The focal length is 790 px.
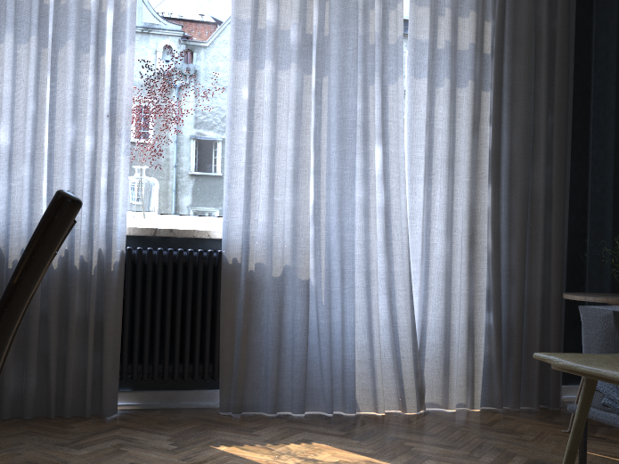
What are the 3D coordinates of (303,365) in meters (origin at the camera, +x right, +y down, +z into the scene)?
(-0.03, 0.61, 3.64)

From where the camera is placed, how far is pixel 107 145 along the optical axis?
3.44m

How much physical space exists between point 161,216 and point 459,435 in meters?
1.72

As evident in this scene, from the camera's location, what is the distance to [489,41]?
398 centimetres

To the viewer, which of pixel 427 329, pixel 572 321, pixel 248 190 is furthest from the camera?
pixel 572 321

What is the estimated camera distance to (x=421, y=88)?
3.90 metres

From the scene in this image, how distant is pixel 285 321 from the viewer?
3.67 meters

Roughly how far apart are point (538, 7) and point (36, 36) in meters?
2.48

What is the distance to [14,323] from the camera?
30.5 inches

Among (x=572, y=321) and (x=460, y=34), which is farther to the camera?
(x=572, y=321)

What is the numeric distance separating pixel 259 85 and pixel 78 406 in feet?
5.37

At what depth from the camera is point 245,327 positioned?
11.7 ft

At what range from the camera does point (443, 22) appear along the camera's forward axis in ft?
12.8

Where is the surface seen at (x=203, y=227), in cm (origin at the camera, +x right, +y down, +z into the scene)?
(-53, -2, 393)

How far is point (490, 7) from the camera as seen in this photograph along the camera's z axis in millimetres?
3980

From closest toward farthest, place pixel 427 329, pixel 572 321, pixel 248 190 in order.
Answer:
pixel 248 190
pixel 427 329
pixel 572 321

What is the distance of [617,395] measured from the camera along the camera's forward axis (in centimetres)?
265

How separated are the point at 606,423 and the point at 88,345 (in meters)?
2.06

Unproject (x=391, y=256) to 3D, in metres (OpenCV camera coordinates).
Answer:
(0.39, 0.11, 3.76)

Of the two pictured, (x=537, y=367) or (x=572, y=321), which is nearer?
(x=537, y=367)

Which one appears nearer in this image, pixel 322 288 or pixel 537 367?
pixel 322 288

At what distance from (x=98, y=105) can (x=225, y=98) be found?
81 cm

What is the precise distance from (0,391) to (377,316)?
1.70 meters
